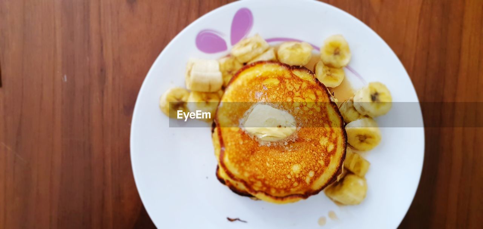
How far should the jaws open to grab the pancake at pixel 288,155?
Approximately 4.7 inches.

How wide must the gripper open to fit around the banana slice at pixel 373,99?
Approximately 1.2 inches.

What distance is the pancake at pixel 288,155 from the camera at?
Approximately 11.3 inches.

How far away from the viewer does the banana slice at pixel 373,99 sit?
Approximately 13.1 inches.

